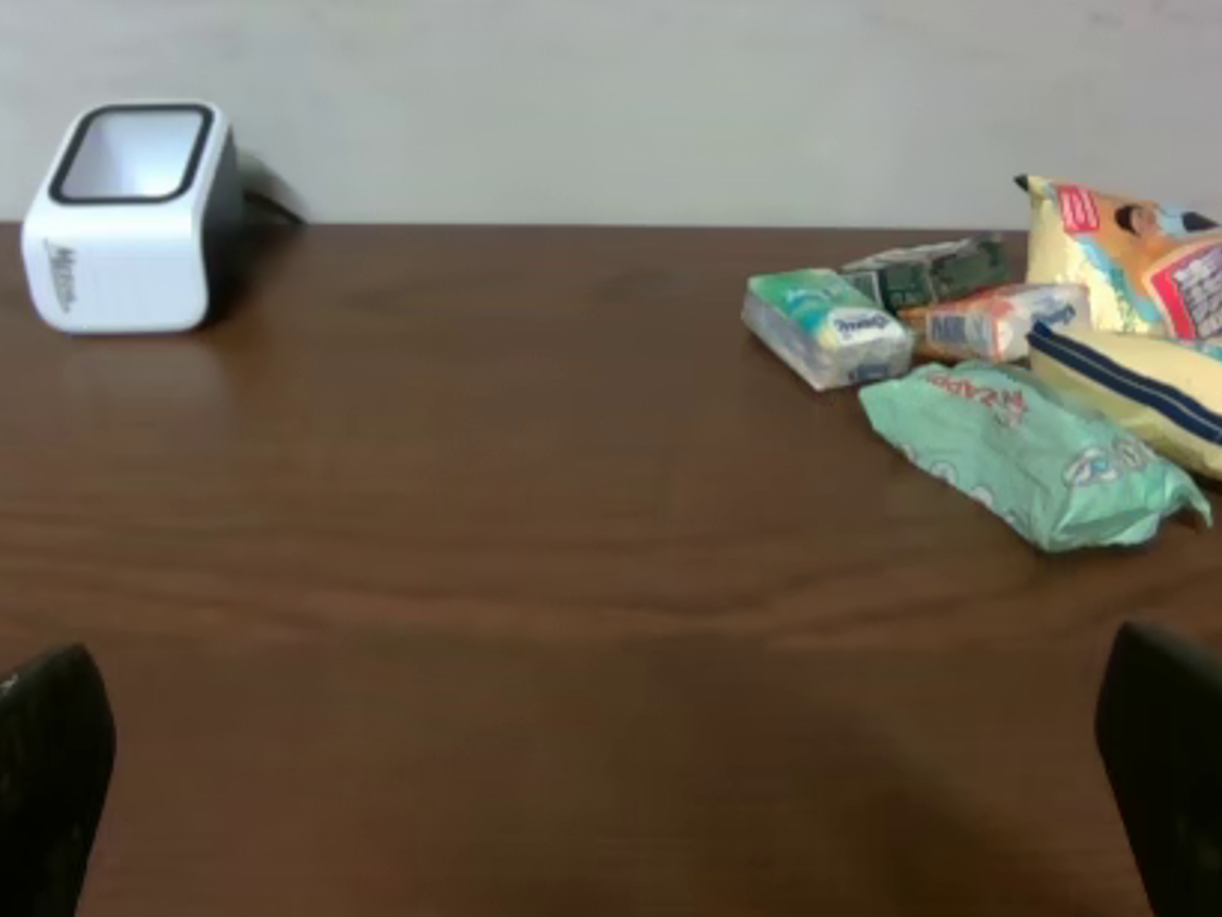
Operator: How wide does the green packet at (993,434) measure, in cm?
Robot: 4.7 cm
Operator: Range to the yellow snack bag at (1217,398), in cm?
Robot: 35.3 cm
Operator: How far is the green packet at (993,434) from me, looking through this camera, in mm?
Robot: 368 mm
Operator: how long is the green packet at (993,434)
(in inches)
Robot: 4.1 in
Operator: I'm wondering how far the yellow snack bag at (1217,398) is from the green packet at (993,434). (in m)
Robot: 0.079 m
